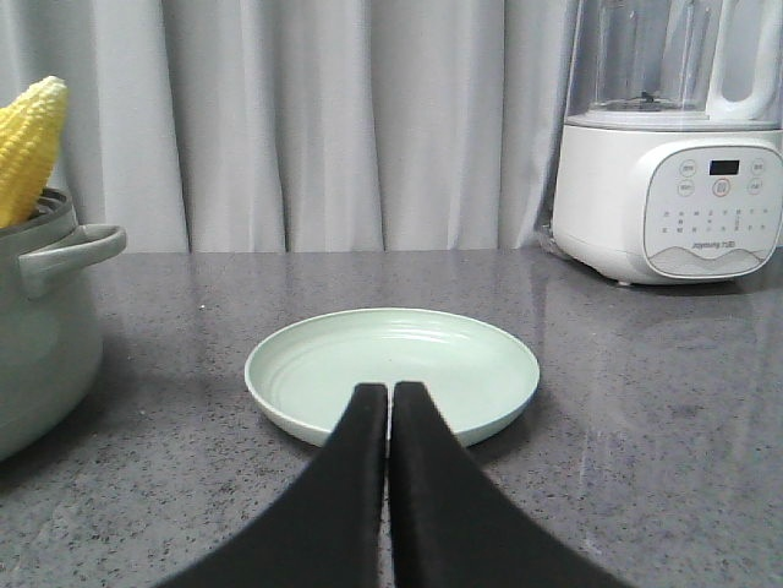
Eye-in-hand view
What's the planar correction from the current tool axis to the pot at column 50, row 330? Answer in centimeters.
18.5 cm to the left, 7.8 cm down
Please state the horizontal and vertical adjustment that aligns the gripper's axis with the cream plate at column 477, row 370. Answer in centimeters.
6.4 cm to the right, 14.4 cm down
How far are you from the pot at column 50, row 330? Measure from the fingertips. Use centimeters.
around 28.6 cm
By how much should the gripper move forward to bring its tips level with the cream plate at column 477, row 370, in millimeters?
around 271 mm
